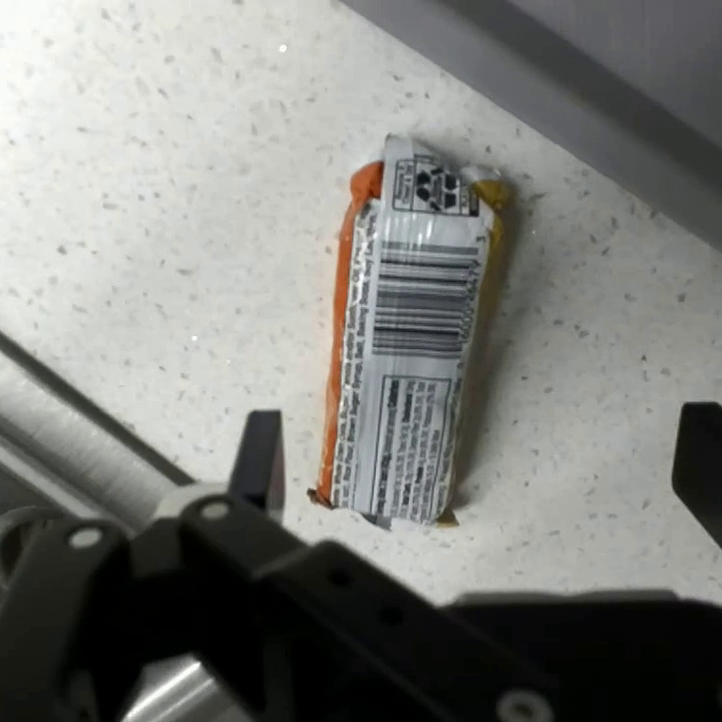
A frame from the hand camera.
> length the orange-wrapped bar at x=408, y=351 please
About 109 mm
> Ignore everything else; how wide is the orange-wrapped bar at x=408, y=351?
About 41 mm
